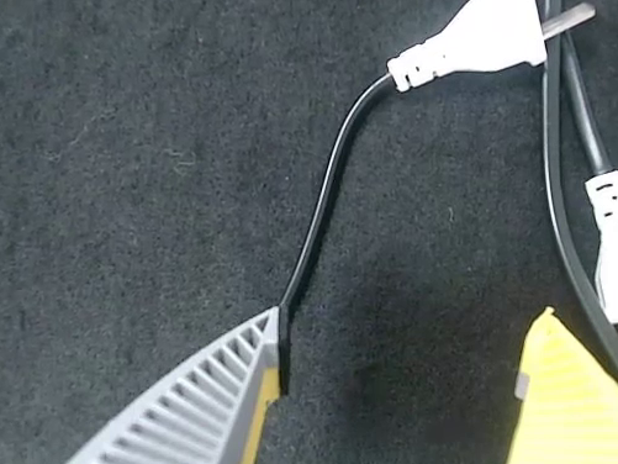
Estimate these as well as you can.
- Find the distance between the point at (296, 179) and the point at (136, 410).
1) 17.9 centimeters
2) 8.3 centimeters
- 2) 8.3 centimeters
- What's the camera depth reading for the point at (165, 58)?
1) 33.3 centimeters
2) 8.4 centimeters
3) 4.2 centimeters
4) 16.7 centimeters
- 4) 16.7 centimeters
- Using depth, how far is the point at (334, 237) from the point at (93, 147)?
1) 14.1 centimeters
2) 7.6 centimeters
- 2) 7.6 centimeters
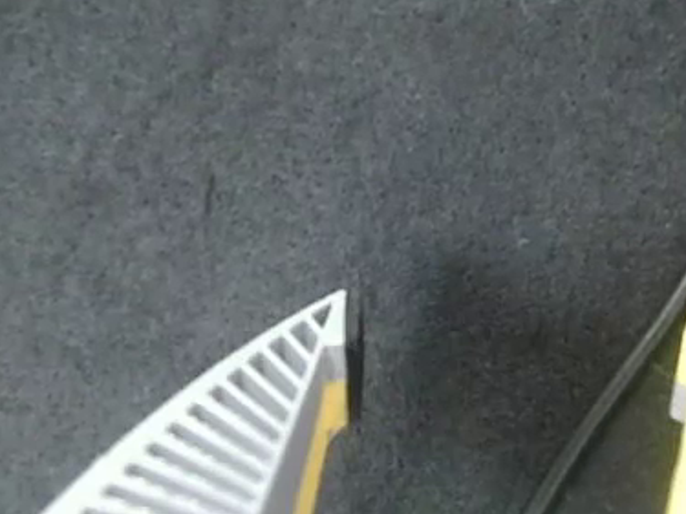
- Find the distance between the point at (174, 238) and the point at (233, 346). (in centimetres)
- 2.2 centimeters
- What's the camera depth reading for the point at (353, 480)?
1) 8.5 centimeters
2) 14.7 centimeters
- 2) 14.7 centimeters
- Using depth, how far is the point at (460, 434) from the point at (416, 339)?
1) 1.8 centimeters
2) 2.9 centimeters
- 1) 1.8 centimeters
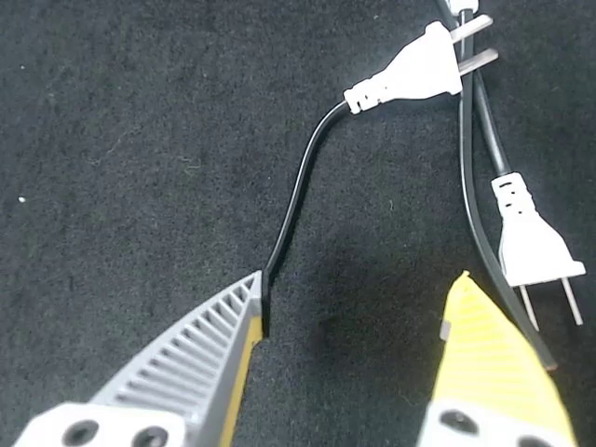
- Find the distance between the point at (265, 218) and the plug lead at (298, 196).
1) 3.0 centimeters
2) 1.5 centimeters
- 2) 1.5 centimeters
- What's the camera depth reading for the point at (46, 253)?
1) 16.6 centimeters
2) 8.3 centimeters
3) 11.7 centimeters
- 1) 16.6 centimeters
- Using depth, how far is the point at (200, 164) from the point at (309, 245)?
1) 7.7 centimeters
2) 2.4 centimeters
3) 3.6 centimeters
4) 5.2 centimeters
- 4) 5.2 centimeters
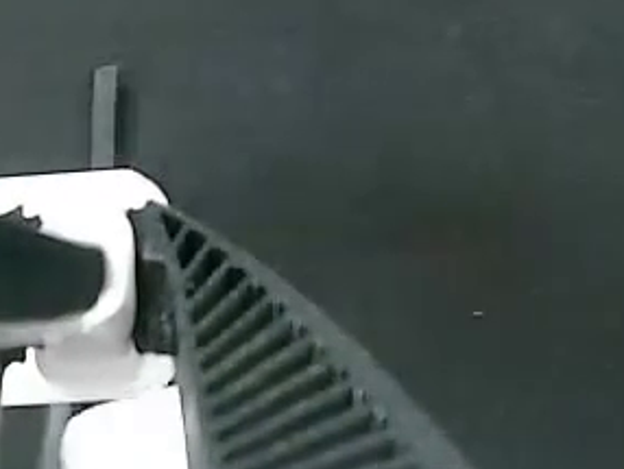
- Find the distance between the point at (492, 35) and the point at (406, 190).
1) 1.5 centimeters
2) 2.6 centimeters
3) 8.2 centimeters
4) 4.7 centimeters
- 4) 4.7 centimeters
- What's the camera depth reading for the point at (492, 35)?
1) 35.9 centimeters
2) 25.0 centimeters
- 2) 25.0 centimeters
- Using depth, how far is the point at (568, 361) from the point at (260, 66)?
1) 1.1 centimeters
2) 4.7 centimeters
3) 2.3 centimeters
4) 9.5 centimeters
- 4) 9.5 centimeters
